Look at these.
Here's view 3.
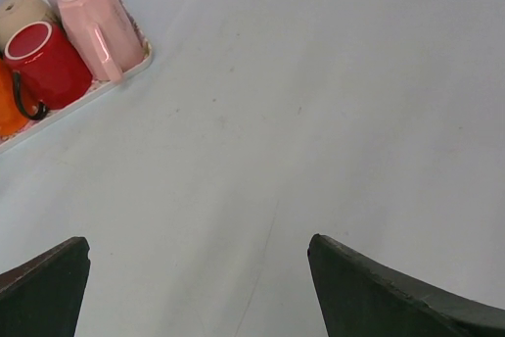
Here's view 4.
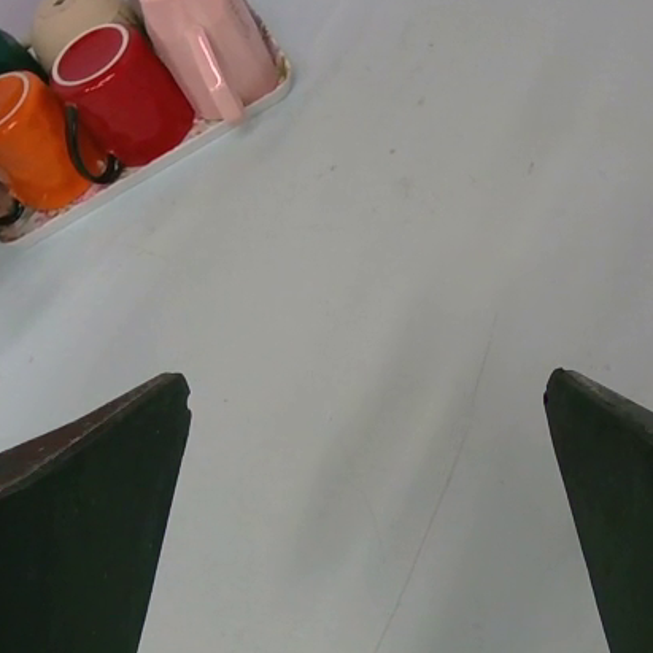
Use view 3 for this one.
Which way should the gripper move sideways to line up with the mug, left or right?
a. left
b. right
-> a
